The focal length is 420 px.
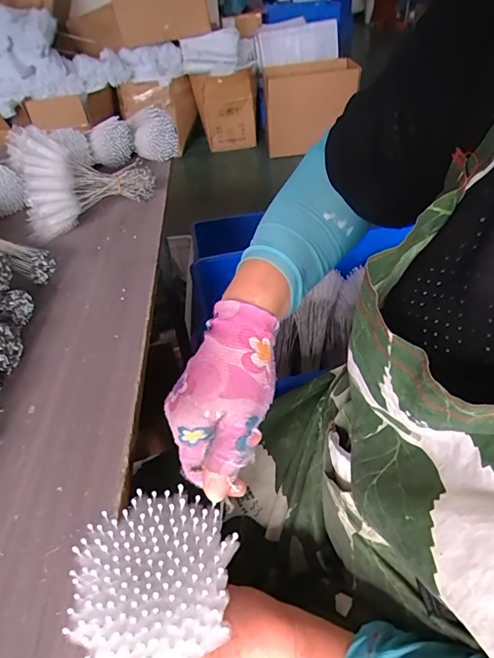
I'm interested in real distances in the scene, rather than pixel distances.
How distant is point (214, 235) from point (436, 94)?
116.5 cm

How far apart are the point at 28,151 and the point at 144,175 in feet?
0.576

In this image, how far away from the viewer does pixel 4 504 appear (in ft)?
1.091

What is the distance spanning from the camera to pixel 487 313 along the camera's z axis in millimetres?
203

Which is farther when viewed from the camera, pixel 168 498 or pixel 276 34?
pixel 276 34

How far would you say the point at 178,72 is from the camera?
7.326 feet

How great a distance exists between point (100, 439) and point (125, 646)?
0.580ft

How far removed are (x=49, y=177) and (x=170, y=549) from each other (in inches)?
22.33

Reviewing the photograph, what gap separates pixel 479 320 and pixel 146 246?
504 mm

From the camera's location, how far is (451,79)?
0.276m

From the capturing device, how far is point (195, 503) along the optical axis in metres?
0.290

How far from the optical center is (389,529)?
24.2cm

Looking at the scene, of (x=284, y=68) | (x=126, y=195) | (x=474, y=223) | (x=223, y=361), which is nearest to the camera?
(x=474, y=223)

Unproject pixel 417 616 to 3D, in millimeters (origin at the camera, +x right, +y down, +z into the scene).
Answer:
(112, 190, 278)

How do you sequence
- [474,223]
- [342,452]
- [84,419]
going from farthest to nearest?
1. [84,419]
2. [342,452]
3. [474,223]

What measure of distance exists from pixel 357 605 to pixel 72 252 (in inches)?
22.01

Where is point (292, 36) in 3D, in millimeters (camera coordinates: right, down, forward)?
(258, -1646, 2366)

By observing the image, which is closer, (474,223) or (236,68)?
(474,223)

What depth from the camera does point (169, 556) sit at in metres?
0.255

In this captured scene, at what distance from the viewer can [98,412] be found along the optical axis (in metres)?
0.400

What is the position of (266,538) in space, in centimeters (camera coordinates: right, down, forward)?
(1.9, 19.9, 40.0)

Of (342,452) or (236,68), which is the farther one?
(236,68)

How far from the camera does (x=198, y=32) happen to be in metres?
2.123
